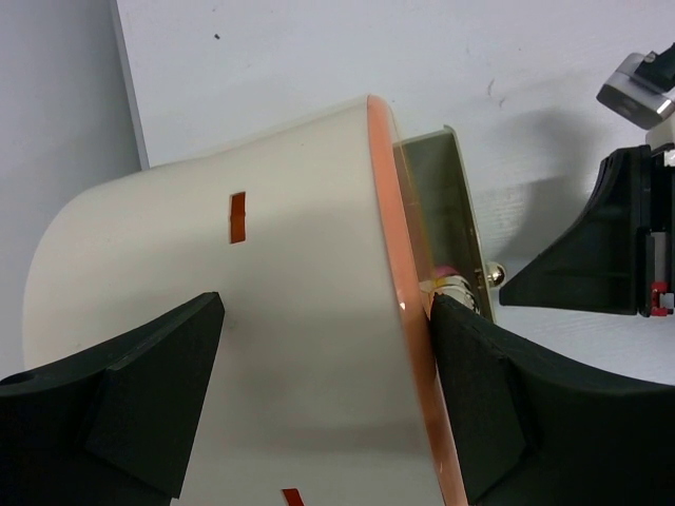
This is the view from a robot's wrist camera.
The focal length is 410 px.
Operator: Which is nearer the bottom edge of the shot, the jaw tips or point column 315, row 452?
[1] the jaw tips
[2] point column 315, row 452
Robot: 2
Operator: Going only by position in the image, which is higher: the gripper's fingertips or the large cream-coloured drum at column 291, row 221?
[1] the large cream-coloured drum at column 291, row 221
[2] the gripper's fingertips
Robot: 1
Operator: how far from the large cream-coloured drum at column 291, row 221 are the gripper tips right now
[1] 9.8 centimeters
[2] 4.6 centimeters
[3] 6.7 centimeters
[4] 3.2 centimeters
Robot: 4
